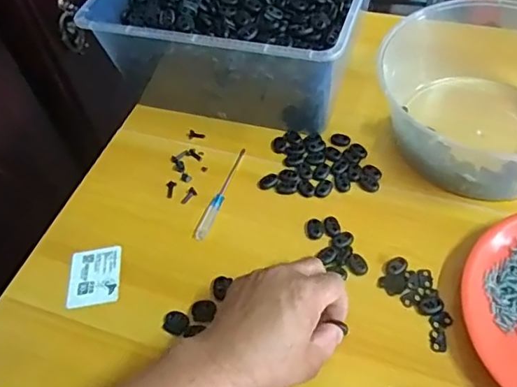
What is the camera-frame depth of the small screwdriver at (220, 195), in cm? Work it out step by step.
Edge pixels: (242, 149), (197, 240)
True size across the view ≈ 10.7 cm
Size in pixels = √((242 - 197)² + (240 - 149)²) = 102 px
Focal length ≈ 540 px
Depth = focal length × true size / size in pixels = 540 × 10.7 / 102 = 56.6 cm
